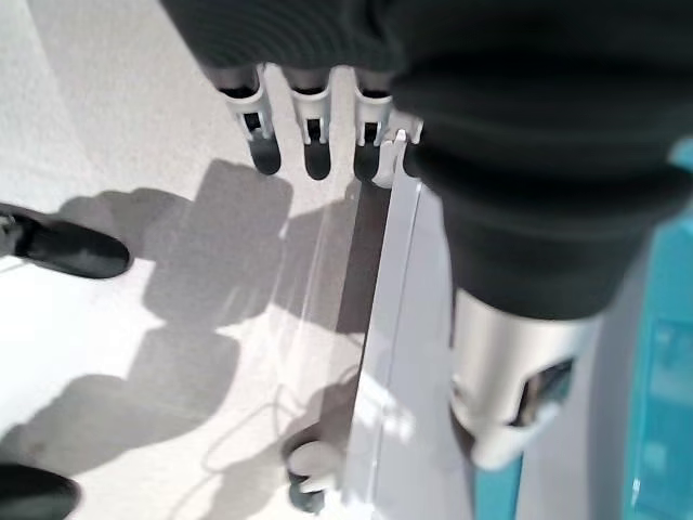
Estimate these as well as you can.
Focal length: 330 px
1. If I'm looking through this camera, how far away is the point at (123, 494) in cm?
I'd say 44.2 cm.
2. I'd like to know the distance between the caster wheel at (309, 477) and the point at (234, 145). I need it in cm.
Somewhere around 51.0 cm.
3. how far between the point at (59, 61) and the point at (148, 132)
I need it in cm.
~12.5 cm
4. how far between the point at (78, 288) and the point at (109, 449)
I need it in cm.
21.3 cm or so.
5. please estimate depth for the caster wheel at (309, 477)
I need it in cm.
Close to 49.1 cm.
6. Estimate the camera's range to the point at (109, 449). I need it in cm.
The point at (109, 449) sits about 43.9 cm away.
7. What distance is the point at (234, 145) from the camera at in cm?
Roughly 51.3 cm.
